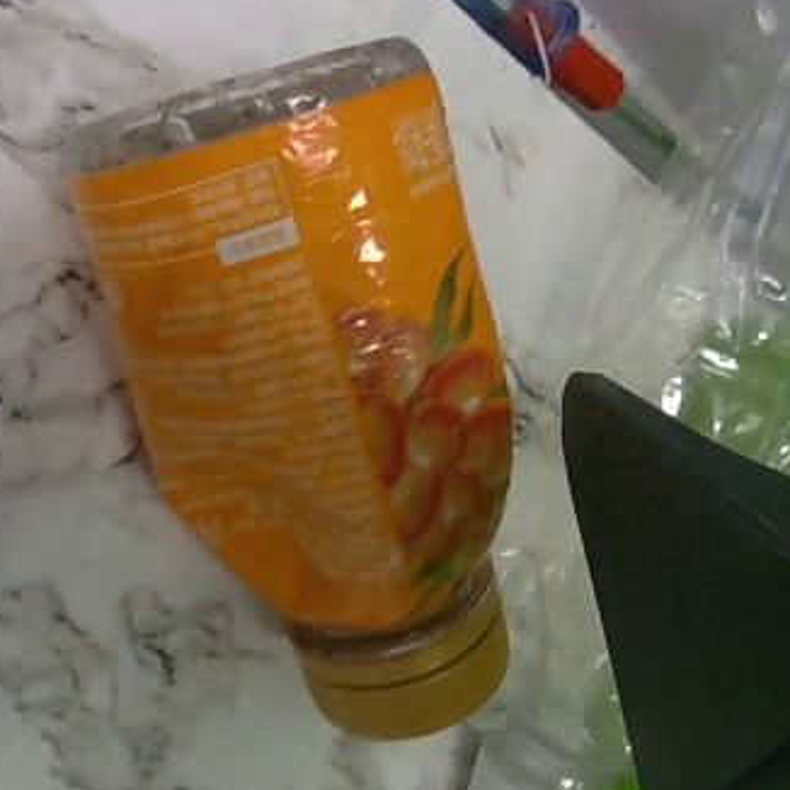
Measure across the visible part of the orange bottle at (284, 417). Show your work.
Actual span ≈ 6.0 cm
Opposite edges: (151, 454), (499, 360)
Span in the image = √((499 − 151)² + (454 − 360)²) = 360 px
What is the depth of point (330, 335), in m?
0.135
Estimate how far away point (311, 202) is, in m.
0.131
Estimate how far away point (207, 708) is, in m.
0.186
